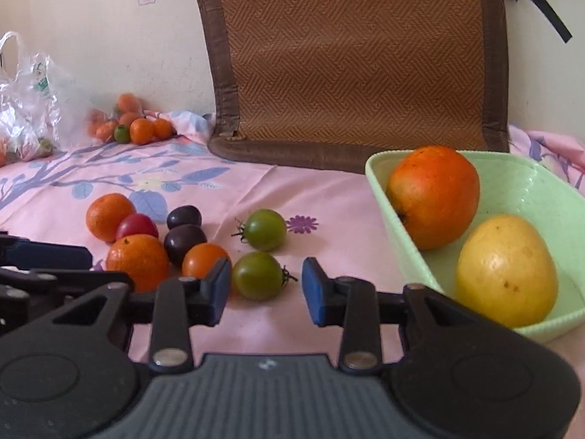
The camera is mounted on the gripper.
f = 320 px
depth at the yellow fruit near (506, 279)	109 mm
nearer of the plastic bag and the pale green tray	the pale green tray
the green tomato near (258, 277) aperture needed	27 mm
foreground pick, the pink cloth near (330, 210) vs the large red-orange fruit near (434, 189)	the large red-orange fruit
